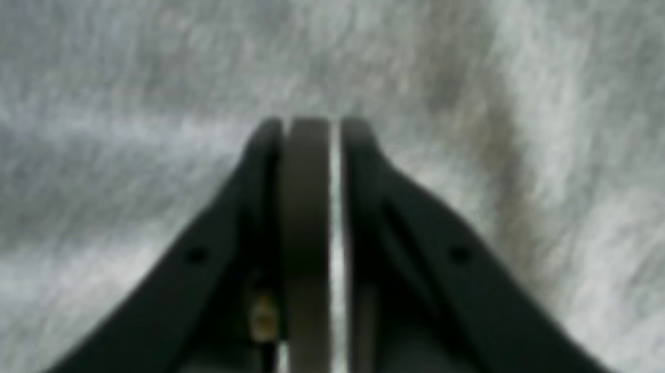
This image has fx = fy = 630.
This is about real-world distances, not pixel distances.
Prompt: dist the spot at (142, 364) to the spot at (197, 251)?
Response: Looks like 2.2 cm.

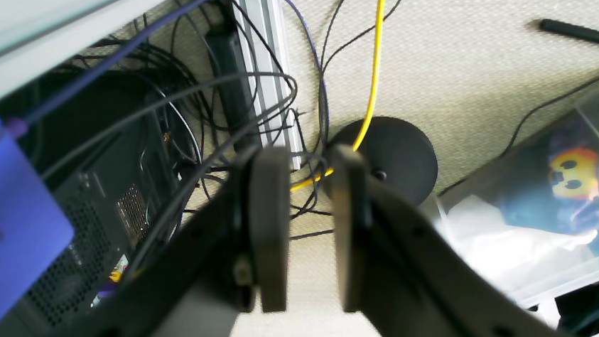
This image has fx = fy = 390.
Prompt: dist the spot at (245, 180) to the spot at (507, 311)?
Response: Looks like 6.6 cm.

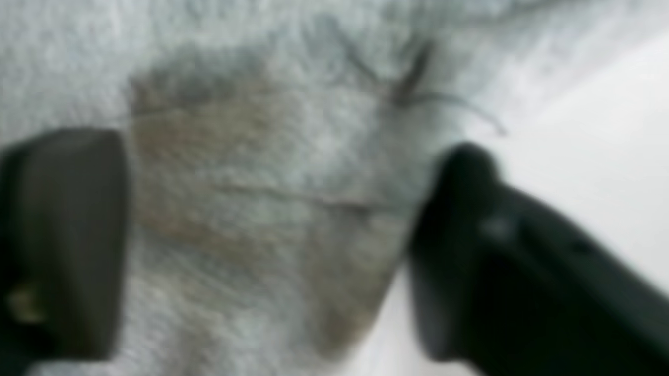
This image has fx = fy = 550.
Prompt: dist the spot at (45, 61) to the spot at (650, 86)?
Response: Looks like 12.4 cm.

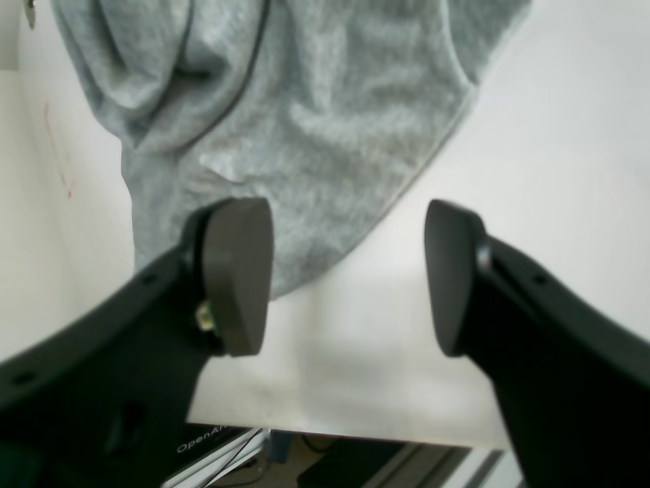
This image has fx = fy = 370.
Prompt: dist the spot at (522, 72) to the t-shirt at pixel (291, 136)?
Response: Looks like 10.1 cm.

